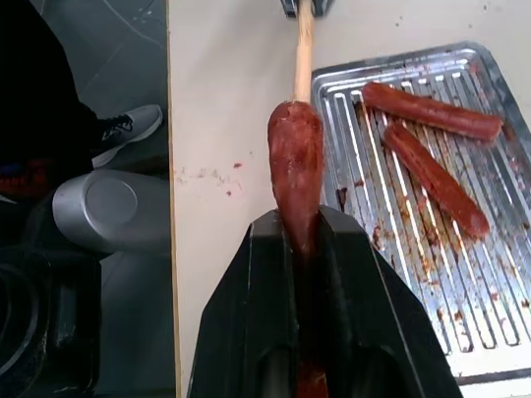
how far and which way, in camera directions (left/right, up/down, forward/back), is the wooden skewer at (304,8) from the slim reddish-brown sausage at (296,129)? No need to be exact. 0 centimetres to the right, 4 centimetres up and 3 centimetres forward
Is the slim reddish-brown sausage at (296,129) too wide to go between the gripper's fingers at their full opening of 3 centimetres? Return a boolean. false
